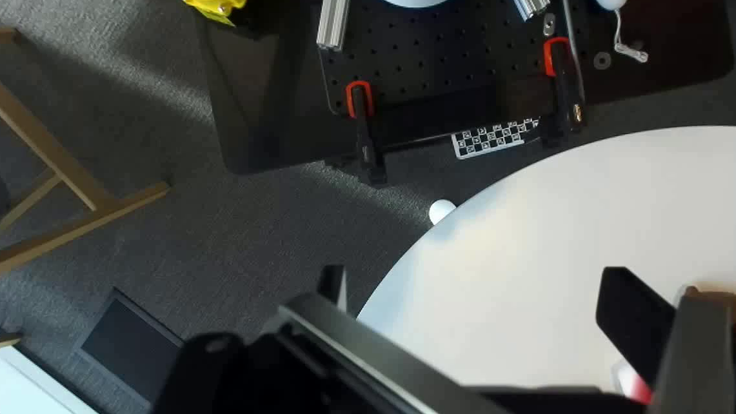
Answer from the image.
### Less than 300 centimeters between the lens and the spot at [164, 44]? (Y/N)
Y

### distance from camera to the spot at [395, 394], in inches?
approximately 3.2 inches

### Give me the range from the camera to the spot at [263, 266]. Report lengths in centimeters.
approximately 137.7 centimeters

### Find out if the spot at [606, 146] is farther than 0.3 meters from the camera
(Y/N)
Y

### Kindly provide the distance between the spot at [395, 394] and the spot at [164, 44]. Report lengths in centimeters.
approximately 151.7 centimeters

